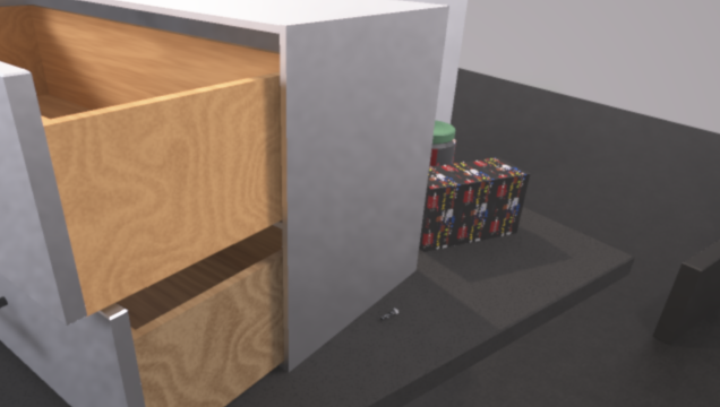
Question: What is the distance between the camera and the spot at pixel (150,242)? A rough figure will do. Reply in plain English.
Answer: I'd estimate 0.32 meters.

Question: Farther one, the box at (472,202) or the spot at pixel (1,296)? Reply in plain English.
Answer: Looks like the box at (472,202).

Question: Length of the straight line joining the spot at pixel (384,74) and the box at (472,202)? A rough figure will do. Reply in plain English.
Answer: About 0.28 meters.

